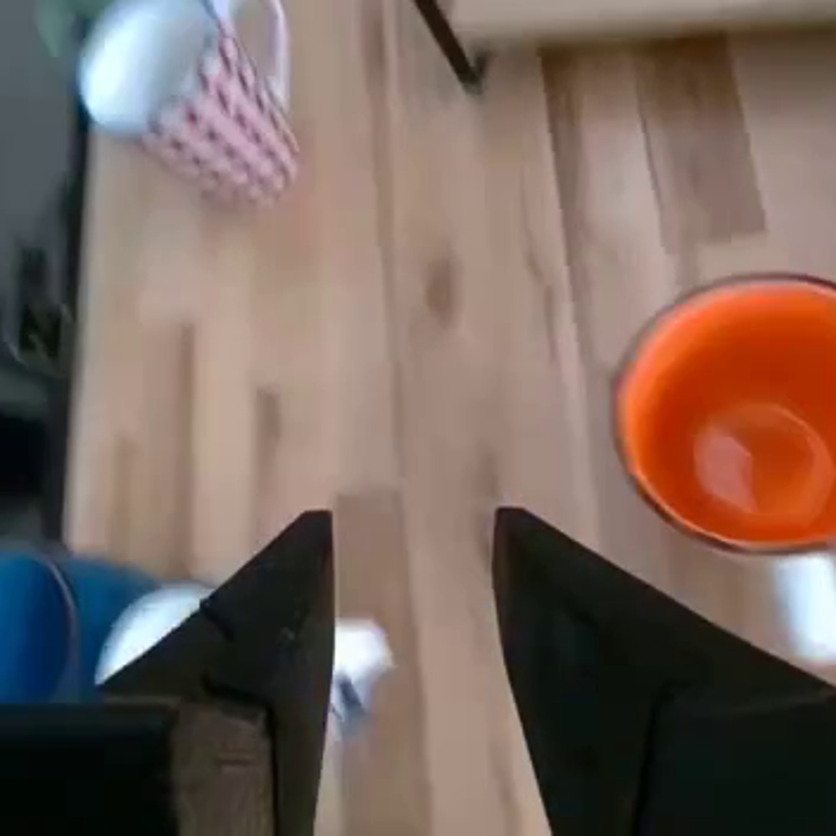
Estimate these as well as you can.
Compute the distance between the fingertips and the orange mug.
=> 0.251 m
